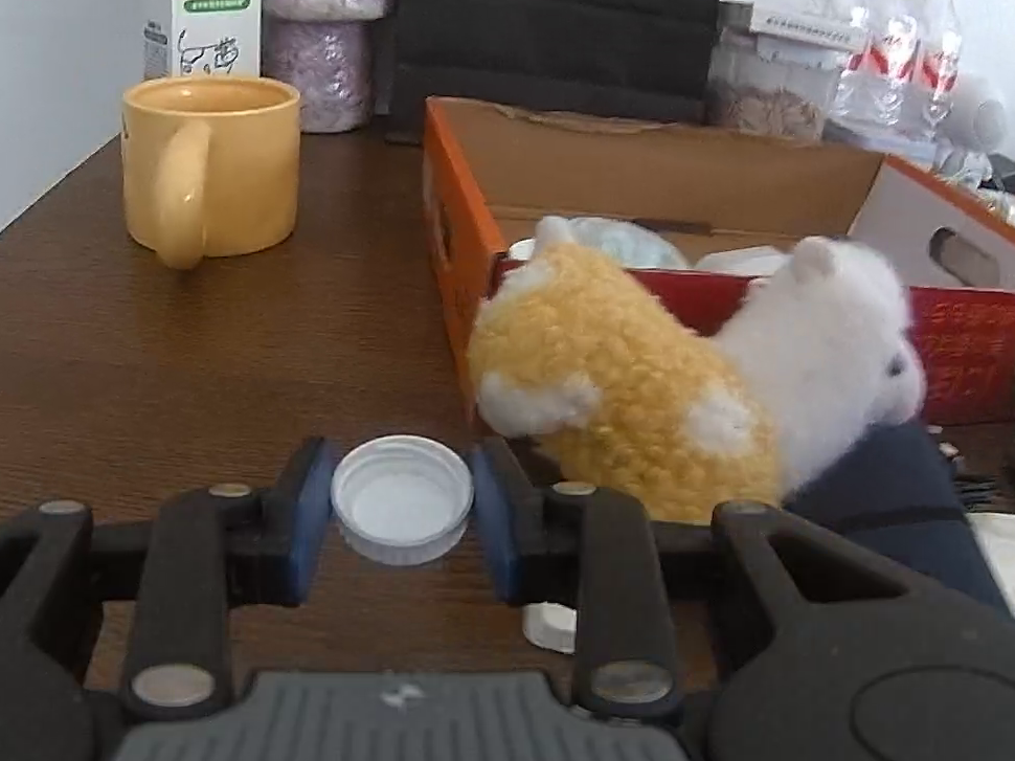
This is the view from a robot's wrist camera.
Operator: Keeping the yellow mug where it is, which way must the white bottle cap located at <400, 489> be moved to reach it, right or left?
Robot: left
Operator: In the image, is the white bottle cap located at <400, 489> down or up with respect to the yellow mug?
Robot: down
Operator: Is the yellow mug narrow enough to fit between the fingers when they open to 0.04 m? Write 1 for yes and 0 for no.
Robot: 0
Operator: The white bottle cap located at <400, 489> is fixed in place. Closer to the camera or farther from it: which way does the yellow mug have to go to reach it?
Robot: closer
